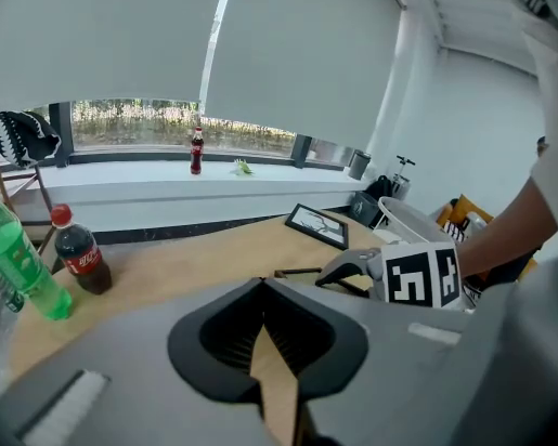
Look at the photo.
<question>Give the depth of the surface at <151, 70> relative to the camera.</question>
<answer>43.1 cm.</answer>
<question>Is the surface at <368, 105> more distant from the camera than 200 cm? Write 1 for yes and 0 for no.</question>
<answer>0</answer>
<question>So how far away from us is the surface at <246, 106> in this picture?</question>
<answer>79.2 cm.</answer>
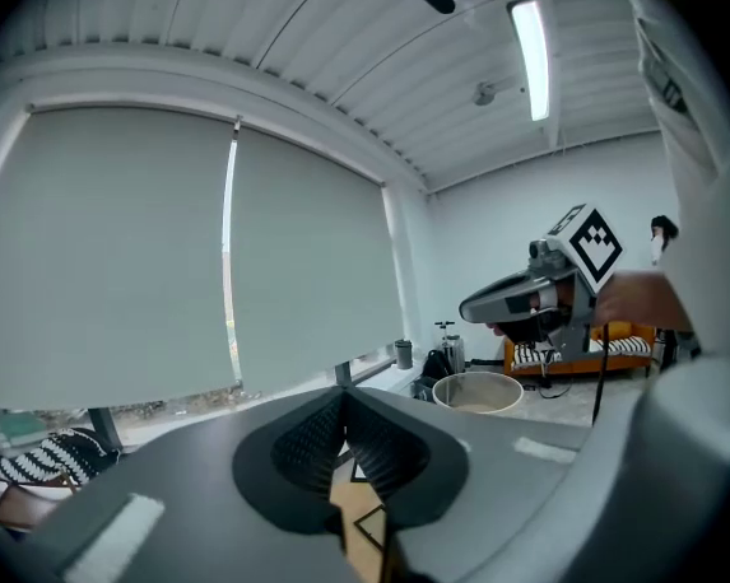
<question>Give the depth of the surface at <256, 176> relative to the camera.</question>
<answer>111.2 cm.</answer>
<question>Is the surface at <492, 236> more distant from the camera than 100 cm? Write 1 for yes and 0 for no.</question>
<answer>1</answer>
<question>So how far away from us is the surface at <483, 393> in this picture?</question>
<answer>134.2 cm.</answer>
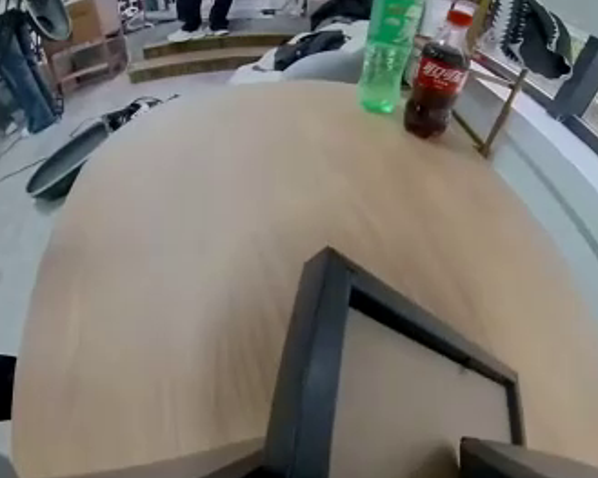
<question>Give the depth of the surface at <179, 269> relative to the camera.</question>
<answer>20.3 cm.</answer>
<question>Is the surface at <466, 100> more distant from the camera than 78 cm? Write 1 for yes and 0 for no.</question>
<answer>1</answer>
<question>So how far away from us is the surface at <164, 222> in this picture?</question>
<answer>23.9 cm.</answer>
